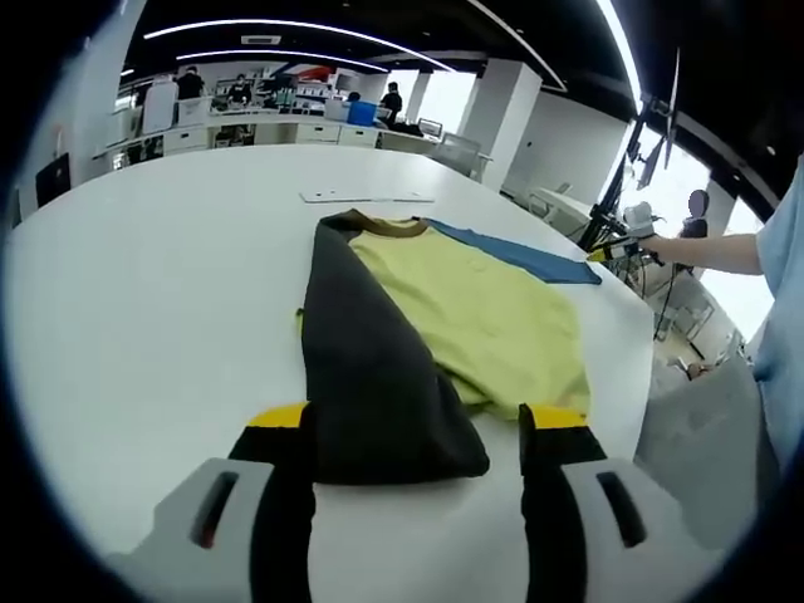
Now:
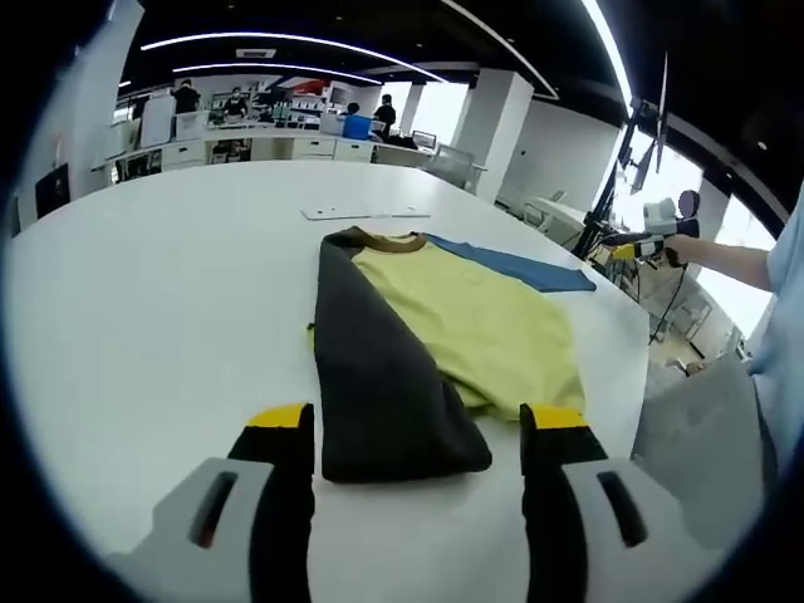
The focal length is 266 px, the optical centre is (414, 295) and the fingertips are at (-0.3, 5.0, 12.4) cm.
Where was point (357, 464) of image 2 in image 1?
[350, 463]
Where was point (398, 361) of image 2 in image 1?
[392, 350]
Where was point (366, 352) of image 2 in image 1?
[357, 340]
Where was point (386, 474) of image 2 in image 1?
[377, 475]
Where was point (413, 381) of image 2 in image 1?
[407, 372]
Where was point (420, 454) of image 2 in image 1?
[414, 453]
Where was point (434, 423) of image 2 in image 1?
[428, 420]
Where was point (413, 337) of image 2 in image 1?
[409, 325]
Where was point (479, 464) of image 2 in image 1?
[476, 468]
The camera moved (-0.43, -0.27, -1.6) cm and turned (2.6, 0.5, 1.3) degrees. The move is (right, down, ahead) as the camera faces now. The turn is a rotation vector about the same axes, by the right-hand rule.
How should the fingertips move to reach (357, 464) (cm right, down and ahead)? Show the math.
Match in image 1: (350, 463)
Lens distortion: significant, but it mostly cancels in the depth
Corrected for the turn = (350, 463) rotated by (-2.6, -0.5, -1.3) degrees = (350, 482)
Parallax in y = 482 - 464 = 18 px
Pixels from centre = 482 - 295 = 187 px
Depth = (focal length × move down - pixels from centre × move ahead) / parallax = (266 × (-0.27) - 187 × (-1.6)) / 18 = (-71.82 - (-299.2)) / 18 = 227.38 / 18 = 12.6 cm
Right of the camera ≈ -3.2 cm
Down from the camera ≈ 9.6 cm
From the fingertips = (right, down, depth) - fingertips = (-3.2, 9.6, 12.6) - (-0.3, 5.0, 12.4) = (-2.9, 4.6, 0.2) cm
Between the fingers? no
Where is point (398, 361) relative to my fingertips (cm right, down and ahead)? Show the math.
Match in image 1: (392, 350)
Lens distortion: small
Corrected for the turn = (392, 350) rotated by (-2.6, -0.5, -1.3) degrees = (391, 363)
Parallax in x = 391 - 398 = -7 px, too small to triangulate
Estimated depth ≈ 18.8 cm
Right of the camera = (x - centre x) × depth / focal length = (398 - 414) × 18.8 / 266 = -1.1 cm
Down from the camera = (y - centre y) × depth / focal length = (361 - 295) × 18.8 / 266 = 4.7 cm
From the fingertips = (right, down, depth) - fingertips = (-1.1, 4.7, 18.8) - (-0.3, 5.0, 12.4) = (-0.8, -0.3, 6.4) cm
Between the fingers? no
